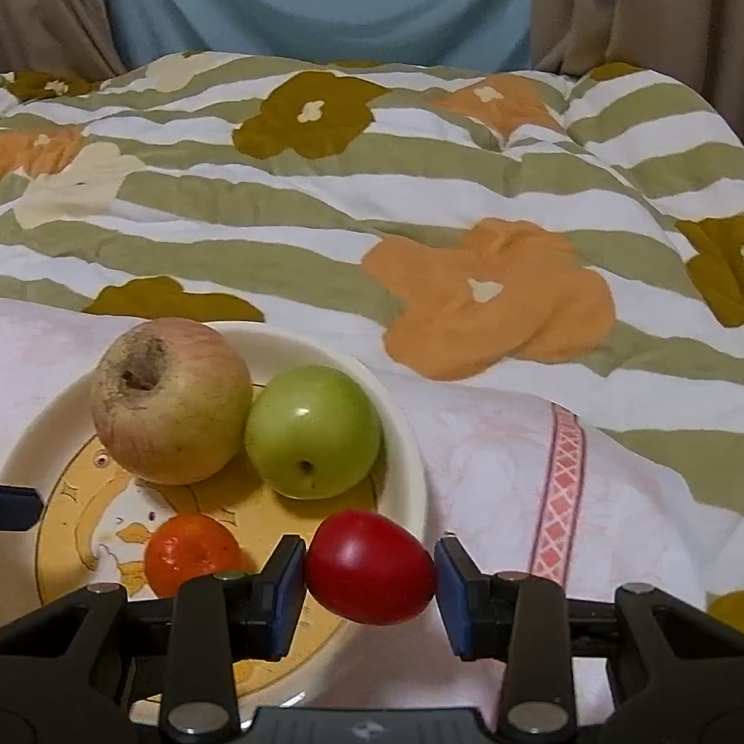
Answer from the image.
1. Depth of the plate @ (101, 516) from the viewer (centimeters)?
25.1 cm
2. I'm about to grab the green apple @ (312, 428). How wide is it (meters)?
0.053 m
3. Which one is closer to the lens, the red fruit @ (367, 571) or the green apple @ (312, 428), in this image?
the red fruit
